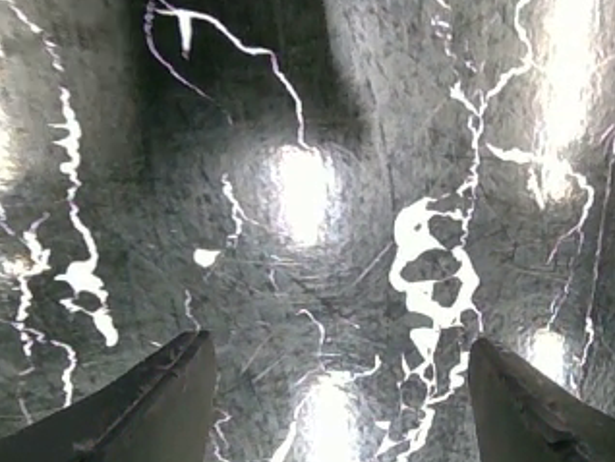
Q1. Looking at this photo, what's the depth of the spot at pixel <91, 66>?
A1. Approximately 6.6 in.

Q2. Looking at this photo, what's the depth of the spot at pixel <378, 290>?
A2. Approximately 8.3 in.

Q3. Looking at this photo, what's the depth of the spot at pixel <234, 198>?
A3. Approximately 7.5 in.

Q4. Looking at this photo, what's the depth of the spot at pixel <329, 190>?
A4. Approximately 7.6 in.

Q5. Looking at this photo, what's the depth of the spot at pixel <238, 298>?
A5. Approximately 8.0 in.

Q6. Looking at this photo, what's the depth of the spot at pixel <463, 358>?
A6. Approximately 9.0 in.

